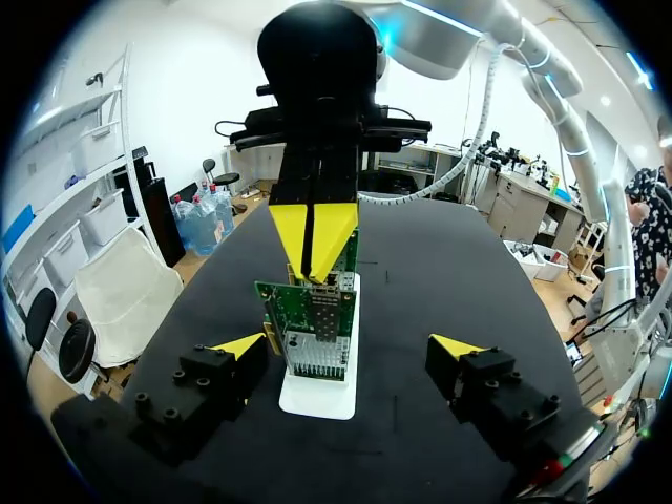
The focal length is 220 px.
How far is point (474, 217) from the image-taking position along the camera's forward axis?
0.61 m

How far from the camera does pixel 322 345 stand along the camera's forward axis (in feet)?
0.51

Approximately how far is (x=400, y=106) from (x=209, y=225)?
101.84 inches

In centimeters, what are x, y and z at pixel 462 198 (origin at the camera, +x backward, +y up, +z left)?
(-242.5, 72.2, -145.1)

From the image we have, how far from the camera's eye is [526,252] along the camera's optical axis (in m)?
1.48

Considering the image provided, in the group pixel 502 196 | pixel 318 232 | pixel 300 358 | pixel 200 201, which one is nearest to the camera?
pixel 318 232

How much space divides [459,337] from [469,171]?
2591 mm

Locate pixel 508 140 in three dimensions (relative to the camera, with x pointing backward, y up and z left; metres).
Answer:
(-2.109, 1.607, -2.237)

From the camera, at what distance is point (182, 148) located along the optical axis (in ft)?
5.24

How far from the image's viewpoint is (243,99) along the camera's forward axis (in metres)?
2.25

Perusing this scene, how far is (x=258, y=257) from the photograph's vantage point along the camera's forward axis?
39.4 cm

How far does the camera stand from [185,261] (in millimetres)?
1537

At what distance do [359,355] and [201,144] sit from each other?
8.784 feet

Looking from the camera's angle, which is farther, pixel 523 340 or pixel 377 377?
pixel 523 340

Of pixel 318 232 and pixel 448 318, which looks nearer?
pixel 318 232

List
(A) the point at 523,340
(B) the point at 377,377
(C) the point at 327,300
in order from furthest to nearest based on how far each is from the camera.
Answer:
1. (A) the point at 523,340
2. (B) the point at 377,377
3. (C) the point at 327,300

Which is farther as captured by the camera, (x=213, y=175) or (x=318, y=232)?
(x=213, y=175)

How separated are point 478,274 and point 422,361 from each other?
237 millimetres

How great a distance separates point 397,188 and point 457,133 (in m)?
1.23

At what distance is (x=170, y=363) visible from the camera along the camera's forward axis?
19.7 cm

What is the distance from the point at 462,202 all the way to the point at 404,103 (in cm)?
147.9

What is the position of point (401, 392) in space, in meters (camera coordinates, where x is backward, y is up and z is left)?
(-0.209, -0.152, -0.062)

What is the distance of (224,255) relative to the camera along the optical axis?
1.292 feet
